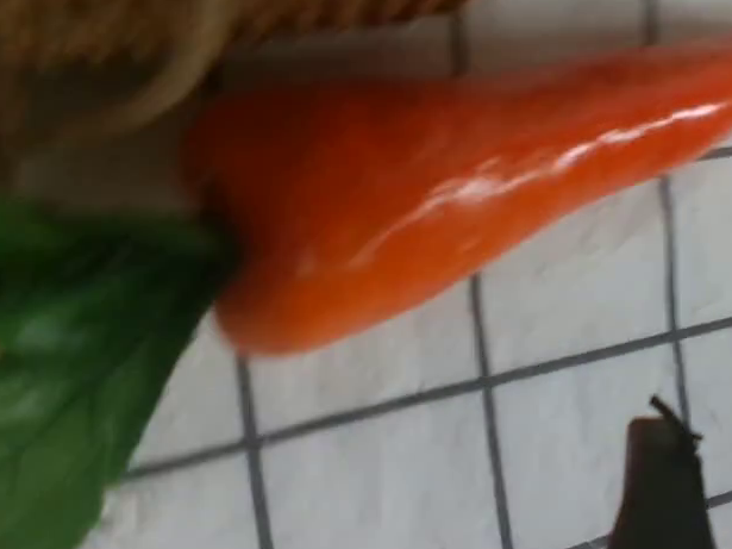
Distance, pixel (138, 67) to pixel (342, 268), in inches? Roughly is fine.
About 2 inches
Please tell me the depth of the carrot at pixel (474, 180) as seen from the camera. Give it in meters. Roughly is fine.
About 0.17 meters
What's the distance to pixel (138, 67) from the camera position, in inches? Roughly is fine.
About 8 inches
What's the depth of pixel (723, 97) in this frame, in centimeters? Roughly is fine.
About 21 centimeters
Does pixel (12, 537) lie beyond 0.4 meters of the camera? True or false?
False
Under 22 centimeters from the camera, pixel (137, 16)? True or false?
True
